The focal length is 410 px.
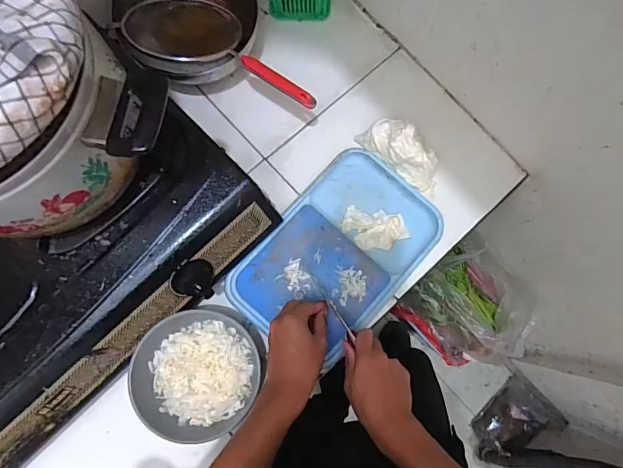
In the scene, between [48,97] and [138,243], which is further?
[138,243]

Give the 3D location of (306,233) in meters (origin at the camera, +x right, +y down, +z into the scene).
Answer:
(-0.005, -0.001, 0.603)

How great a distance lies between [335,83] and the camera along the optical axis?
0.68 meters

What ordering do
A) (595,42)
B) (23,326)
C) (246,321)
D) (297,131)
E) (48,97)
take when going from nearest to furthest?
(48,97), (595,42), (23,326), (246,321), (297,131)

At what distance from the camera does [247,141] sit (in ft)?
2.16

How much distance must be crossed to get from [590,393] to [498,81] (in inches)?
33.16

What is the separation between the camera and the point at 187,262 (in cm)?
52.9

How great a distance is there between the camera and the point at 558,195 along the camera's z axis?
0.62m

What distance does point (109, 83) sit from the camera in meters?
0.40

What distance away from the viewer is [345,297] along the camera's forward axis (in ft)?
1.92

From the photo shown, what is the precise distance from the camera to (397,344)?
1365 millimetres

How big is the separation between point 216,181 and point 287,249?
142mm

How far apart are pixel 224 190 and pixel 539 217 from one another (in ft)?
1.78

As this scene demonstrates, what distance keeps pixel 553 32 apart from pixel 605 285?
0.49 m

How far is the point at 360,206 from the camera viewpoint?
63.4cm

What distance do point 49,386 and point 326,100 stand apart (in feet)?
1.76

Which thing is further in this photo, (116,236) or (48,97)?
(116,236)

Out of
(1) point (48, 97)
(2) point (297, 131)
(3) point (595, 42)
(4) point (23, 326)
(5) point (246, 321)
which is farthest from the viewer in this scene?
(2) point (297, 131)

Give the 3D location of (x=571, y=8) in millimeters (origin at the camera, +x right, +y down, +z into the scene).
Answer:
(270, -234, 410)

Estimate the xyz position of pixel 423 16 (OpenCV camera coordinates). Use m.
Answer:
(0.163, -0.314, 0.591)

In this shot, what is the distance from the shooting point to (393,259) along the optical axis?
0.62m

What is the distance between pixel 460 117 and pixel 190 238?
0.46m

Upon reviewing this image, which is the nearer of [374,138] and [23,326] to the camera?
[23,326]
